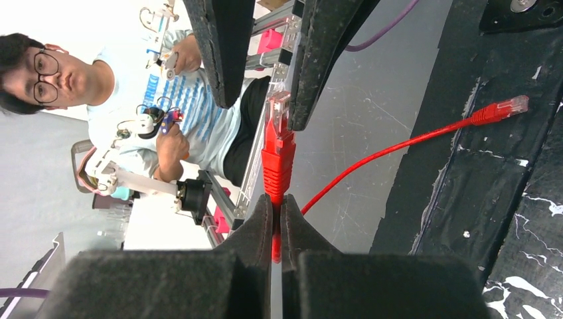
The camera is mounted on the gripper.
1. Between pixel [257, 225] and the red connector at [277, 156], what's the distance (metres)?
0.027 m
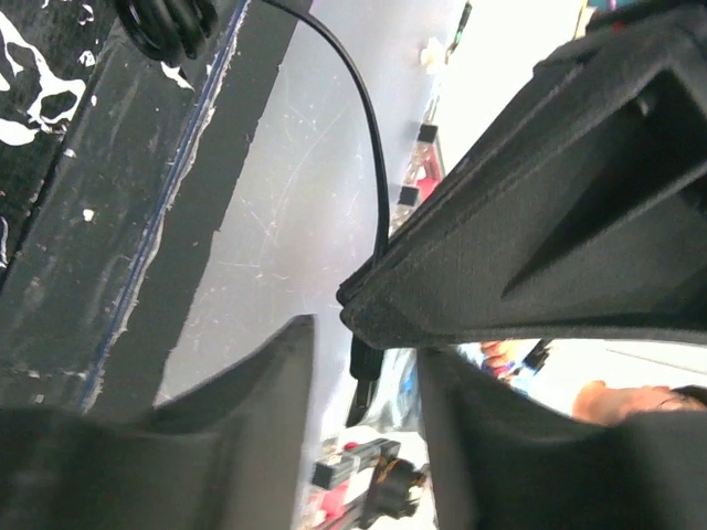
2. Between pixel [675, 51] and pixel [242, 460], what's the distance?
[A] 0.021 m
[B] 0.044 m
[C] 0.092 m
[C]
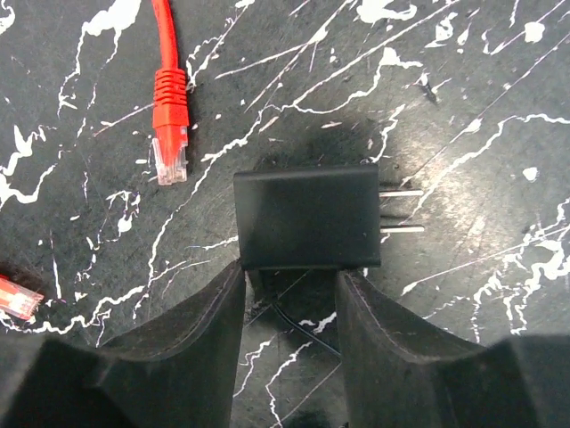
3. Between the black pronged adapter at [309, 217] and pixel [135, 228], what's the distance?
[A] 0.126 m
[B] 0.083 m
[C] 0.037 m
[D] 0.055 m
[B]
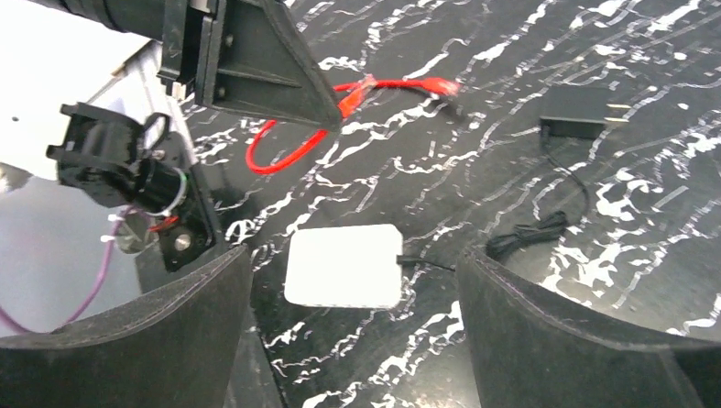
4. Between pixel [305, 331] and the white-grey box at [344, 265], what's the distance?
[A] 0.076 m
[B] 0.160 m
[A]
